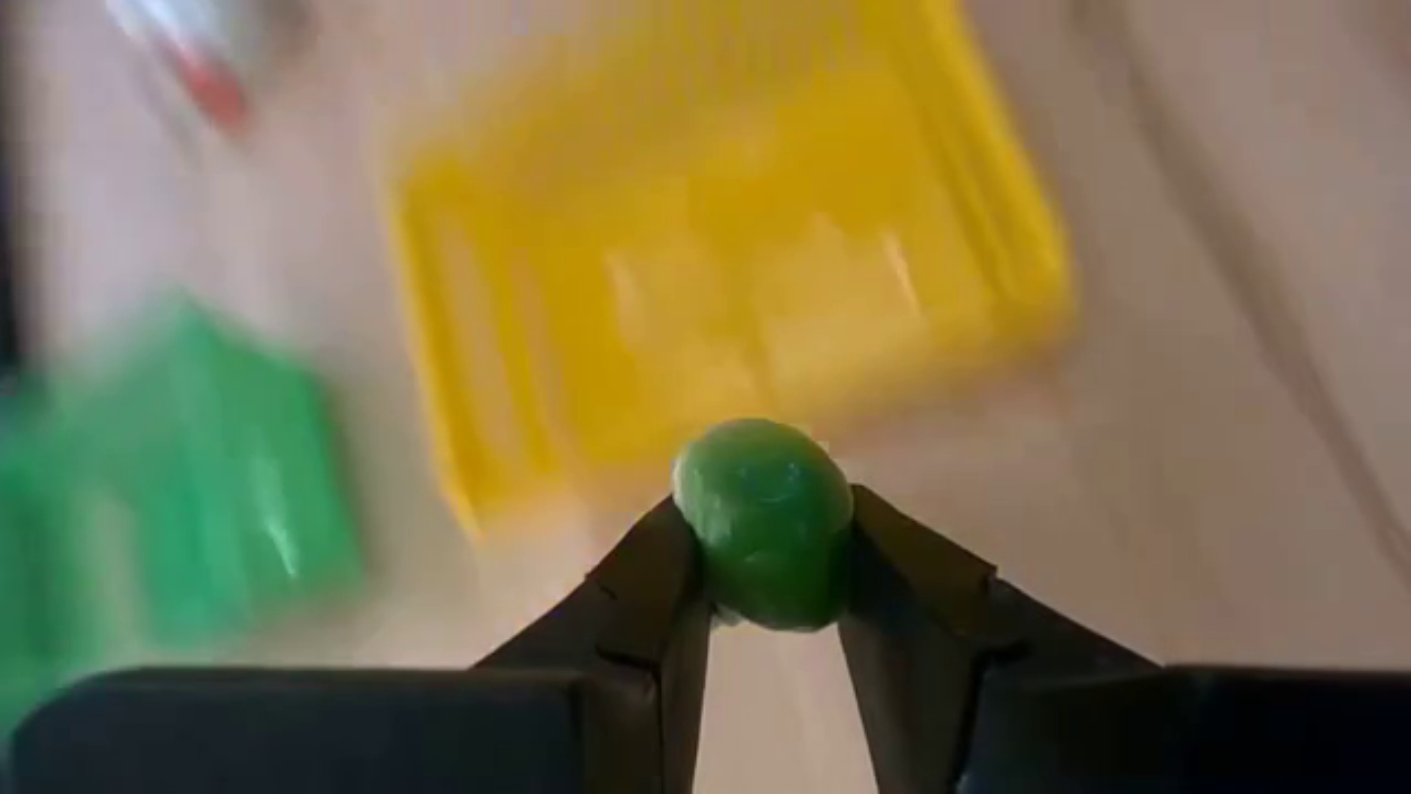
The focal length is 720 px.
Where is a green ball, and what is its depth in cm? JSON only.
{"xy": [759, 523], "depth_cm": 8.4}
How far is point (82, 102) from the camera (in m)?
0.429
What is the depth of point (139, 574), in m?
0.319
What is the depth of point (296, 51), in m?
0.338
